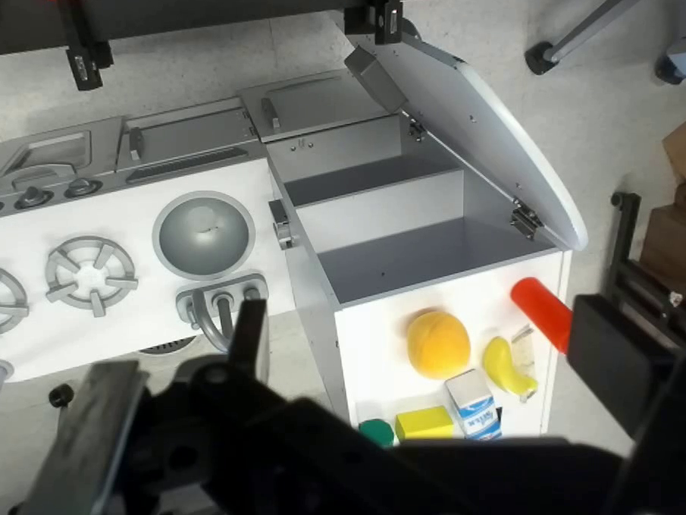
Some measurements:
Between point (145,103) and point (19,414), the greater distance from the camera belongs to point (19,414).
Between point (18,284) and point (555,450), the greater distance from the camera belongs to point (18,284).
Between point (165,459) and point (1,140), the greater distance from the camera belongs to point (1,140).
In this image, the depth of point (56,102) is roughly 113.3cm.
